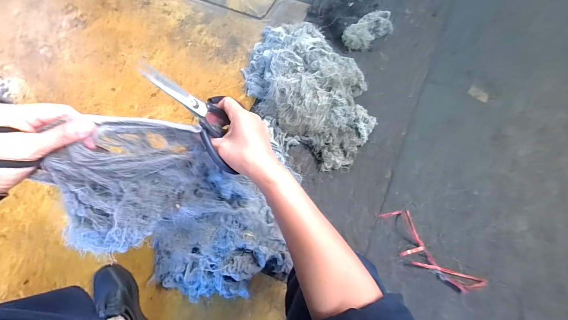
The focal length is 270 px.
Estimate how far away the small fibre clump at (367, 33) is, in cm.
123.4
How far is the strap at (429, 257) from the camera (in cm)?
84.3
